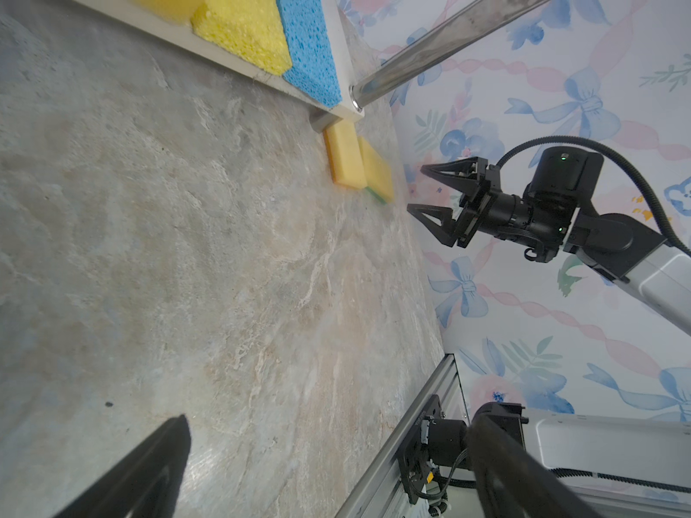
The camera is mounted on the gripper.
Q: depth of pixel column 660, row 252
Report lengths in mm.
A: Its depth is about 346 mm.
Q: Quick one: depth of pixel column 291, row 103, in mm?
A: About 366 mm.
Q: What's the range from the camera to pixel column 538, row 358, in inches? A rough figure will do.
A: 26 in from the camera.
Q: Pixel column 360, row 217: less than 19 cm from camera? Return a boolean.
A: False
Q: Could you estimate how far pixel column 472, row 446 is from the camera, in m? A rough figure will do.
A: Roughly 0.09 m.
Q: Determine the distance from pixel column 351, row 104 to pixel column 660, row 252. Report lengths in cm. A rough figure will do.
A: Just about 38 cm.
